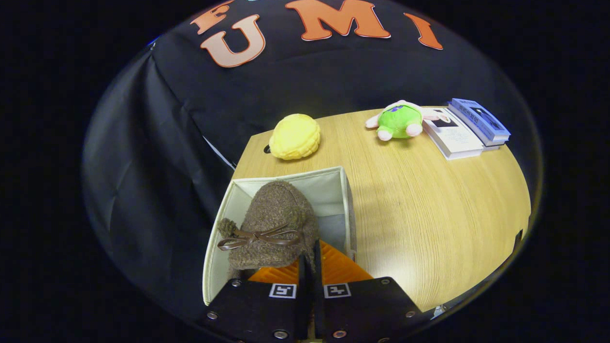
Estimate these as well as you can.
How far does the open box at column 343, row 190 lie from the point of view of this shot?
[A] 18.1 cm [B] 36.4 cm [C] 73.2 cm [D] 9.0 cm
A
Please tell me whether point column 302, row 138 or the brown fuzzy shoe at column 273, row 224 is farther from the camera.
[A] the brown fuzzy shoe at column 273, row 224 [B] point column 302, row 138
B
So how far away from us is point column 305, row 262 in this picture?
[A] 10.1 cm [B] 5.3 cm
A
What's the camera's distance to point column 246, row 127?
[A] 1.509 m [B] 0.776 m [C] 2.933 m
B
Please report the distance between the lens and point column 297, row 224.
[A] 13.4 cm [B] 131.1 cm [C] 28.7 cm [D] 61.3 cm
A
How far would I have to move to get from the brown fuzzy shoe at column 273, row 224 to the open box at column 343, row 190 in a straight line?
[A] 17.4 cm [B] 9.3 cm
B
